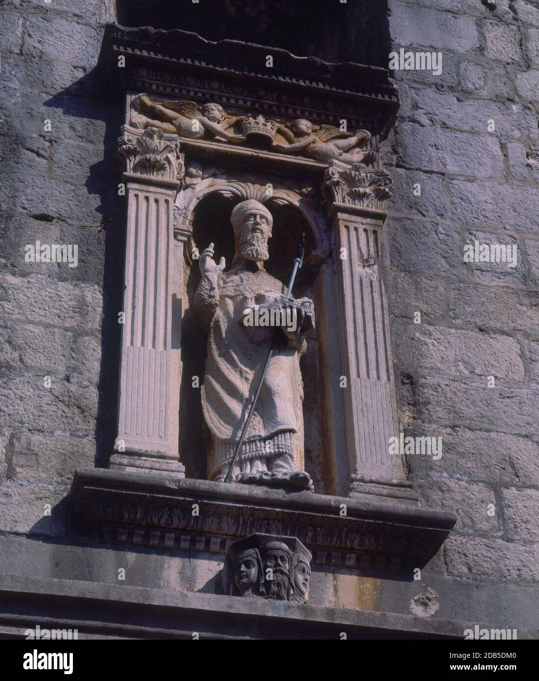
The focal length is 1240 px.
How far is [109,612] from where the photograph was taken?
4.78 meters

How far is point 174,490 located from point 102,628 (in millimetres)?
703

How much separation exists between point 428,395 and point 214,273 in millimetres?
1216

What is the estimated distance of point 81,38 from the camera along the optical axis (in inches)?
272

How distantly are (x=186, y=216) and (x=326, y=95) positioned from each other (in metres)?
1.19

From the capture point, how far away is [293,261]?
21.8ft

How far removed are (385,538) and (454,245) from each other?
193 centimetres

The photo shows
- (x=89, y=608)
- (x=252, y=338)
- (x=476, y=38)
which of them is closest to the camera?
(x=89, y=608)

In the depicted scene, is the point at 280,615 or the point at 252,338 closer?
the point at 280,615

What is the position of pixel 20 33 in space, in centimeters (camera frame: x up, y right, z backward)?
(169, -137, -683)

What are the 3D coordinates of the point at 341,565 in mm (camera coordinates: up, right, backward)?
(-980, 315, -5410)

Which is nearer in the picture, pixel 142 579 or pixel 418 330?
pixel 142 579

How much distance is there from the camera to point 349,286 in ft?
20.7

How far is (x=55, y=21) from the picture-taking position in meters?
6.94

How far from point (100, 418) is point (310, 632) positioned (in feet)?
4.69

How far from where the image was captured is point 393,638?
4980 mm

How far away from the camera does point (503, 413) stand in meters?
6.12

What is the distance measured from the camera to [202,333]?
6.18 meters

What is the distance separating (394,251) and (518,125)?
4.39 ft

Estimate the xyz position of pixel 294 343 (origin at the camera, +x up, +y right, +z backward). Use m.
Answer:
(-0.01, 0.12, -6.03)

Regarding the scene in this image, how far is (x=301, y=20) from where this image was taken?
828 centimetres

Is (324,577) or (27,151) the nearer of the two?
(324,577)

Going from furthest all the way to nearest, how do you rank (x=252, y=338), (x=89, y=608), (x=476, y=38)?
(x=476, y=38), (x=252, y=338), (x=89, y=608)
